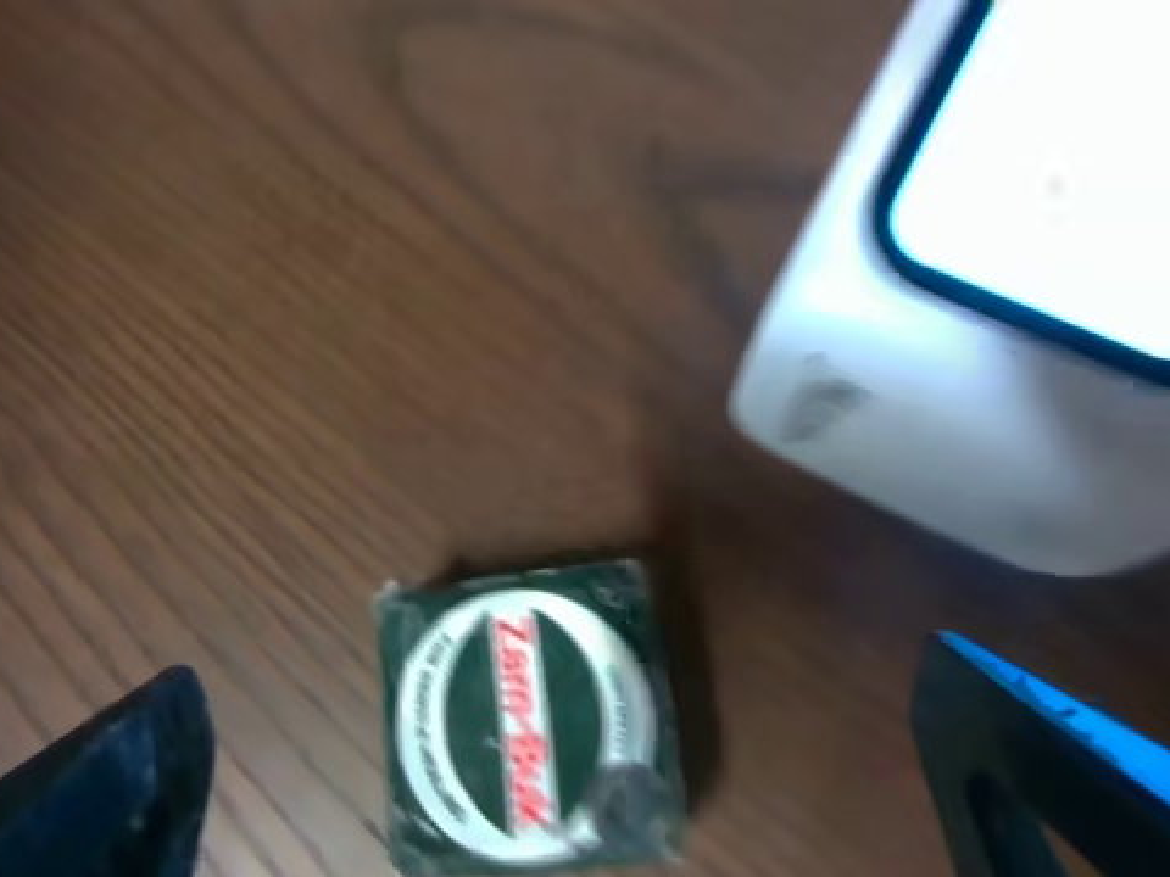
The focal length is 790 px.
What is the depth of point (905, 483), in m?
0.17
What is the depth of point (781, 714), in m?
0.19
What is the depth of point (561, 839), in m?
0.16
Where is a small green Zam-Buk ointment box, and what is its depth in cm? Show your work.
Location: (535, 780)
Edges: (385, 730), (671, 708)
Apparent span = √((671 − 385)² + (730 − 708)²) = 287 px
True span ≈ 6.3 cm
Distance from the camera = focal length × true span ÷ apparent span = 790 × 6.3 ÷ 287 = 17.3 cm
